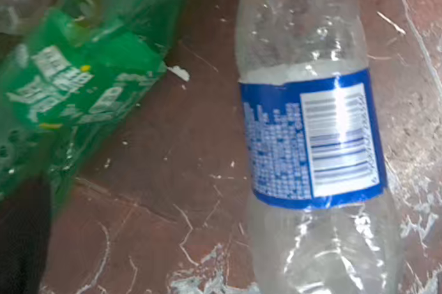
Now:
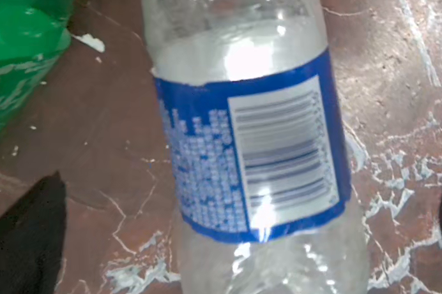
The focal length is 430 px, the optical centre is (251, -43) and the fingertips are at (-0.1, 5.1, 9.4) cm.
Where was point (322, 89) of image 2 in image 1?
[367, 95]
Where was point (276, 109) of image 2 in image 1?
[335, 103]
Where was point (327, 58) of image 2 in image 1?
[370, 74]
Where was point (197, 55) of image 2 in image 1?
[279, 63]
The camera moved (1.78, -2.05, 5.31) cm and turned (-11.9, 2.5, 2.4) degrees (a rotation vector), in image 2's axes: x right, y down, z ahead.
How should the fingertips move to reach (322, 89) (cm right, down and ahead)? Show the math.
In image 1: (367, 95)
Lens distortion: small
Corrected for the turn = (367, 95) rotated by (11.9, -2.5, -2.4) degrees = (346, -4)
Disparity in y = -4 - 89 = -93 px
Pixels from centre = -4 - (-43) = 39 px
Depth = (focal length * move down - pixels from centre * move ahead) / disparity = (430 * (-2.05) - 39 * 5.31) / (-93) = (-881.5 - 207.09) / (-93) = -1088.59 / (-93) = 11.7 cm
Right of the camera ≈ 1.9 cm
Down from the camera ≈ 3.4 cm
From the fingertips = (right, down, depth) - fingertips = (1.9, 3.4, 11.7) - (-0.1, 5.1, 9.4) = (2.0, -1.7, 2.3) cm
Would closing now pinch that exact spot? no
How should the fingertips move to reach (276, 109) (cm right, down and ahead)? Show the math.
In image 1: (335, 103)
Lens distortion: small
Corrected for the turn = (335, 103) rotated by (11.9, -2.5, -2.4) degrees = (316, 5)
Disparity in y = 5 - 109 = -104 px
Pixels from centre = 5 - (-43) = 48 px
Depth = (focal length * move down - pixels from centre * move ahead) / disparity = (430 * (-2.05) - 48 * 5.31) / (-104) = (-881.5 - 254.88) / (-104) = -1136.38 / (-104) = 10.9 cm
Right of the camera ≈ 0.6 cm
Down from the camera ≈ 3.6 cm
From the fingertips = (right, down, depth) - fingertips = (0.6, 3.6, 10.9) - (-0.1, 5.1, 9.4) = (0.7, -1.5, 1.5) cm
Would closing now pinch that exact spot? no
